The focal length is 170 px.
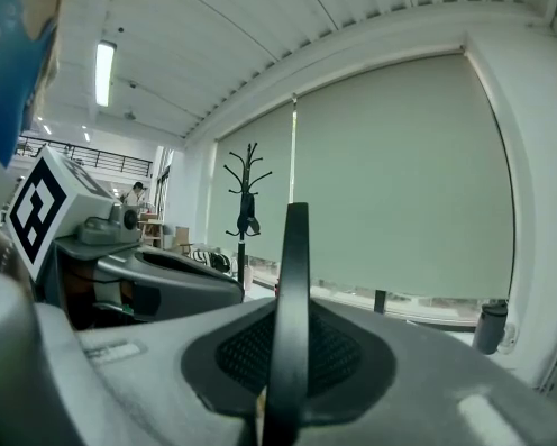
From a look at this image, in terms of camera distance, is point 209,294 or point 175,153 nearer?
point 209,294

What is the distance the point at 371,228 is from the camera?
1145 mm

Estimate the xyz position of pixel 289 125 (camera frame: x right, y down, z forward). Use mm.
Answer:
(104, -1093, 1713)

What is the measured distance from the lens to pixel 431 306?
3.252 ft

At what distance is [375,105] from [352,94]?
0.277 m

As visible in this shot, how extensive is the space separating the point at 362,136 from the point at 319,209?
726mm

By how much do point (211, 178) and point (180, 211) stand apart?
3.576 ft

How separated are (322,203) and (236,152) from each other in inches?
64.75

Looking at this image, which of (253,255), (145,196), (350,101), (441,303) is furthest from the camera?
(145,196)

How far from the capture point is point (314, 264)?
1.455m

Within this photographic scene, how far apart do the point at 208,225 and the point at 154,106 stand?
2.224 metres

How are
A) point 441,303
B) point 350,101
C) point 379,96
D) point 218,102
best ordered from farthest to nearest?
1. point 218,102
2. point 350,101
3. point 379,96
4. point 441,303

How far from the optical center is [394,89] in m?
0.971

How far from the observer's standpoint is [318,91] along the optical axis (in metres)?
1.472

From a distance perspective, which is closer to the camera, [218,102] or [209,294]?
[209,294]

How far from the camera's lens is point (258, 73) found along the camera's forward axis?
66.62 inches

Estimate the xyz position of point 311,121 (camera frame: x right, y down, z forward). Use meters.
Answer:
(0.323, -1.028, 1.522)

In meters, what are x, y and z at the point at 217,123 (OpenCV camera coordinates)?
(-1.041, -1.625, 2.466)

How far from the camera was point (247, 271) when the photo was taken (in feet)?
6.081

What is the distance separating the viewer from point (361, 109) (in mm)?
1180

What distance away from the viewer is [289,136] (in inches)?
67.19

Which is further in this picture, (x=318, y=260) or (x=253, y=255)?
(x=253, y=255)

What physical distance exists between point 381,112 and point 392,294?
60.75 inches
